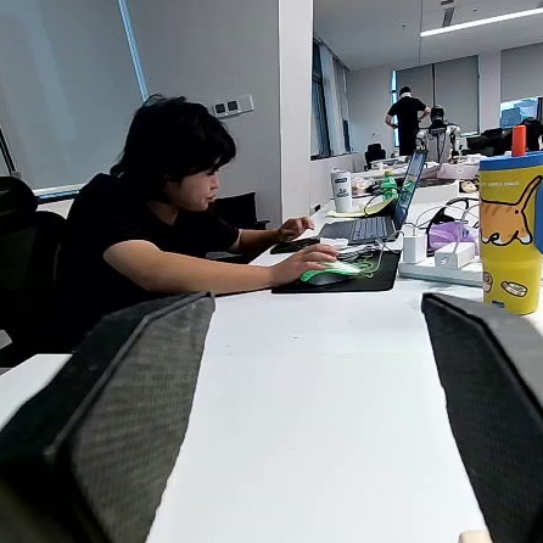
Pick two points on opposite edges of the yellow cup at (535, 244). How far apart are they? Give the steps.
Real span: about 20.8 cm
Endpoints: (535, 152), (535, 311)
Span in the image = 311 - 152 = 159 px
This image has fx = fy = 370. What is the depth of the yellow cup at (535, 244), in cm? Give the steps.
Depth = focal length * real span / span in the image = 370 * 20.8 / 159 = 48.4 cm
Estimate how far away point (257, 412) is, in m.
0.375
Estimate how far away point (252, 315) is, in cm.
62.6
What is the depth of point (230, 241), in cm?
105.6
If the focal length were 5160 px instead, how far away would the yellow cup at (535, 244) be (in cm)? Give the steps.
Depth = focal length * real span / span in the image = 5160 * 20.8 / 159 = 675.0 cm
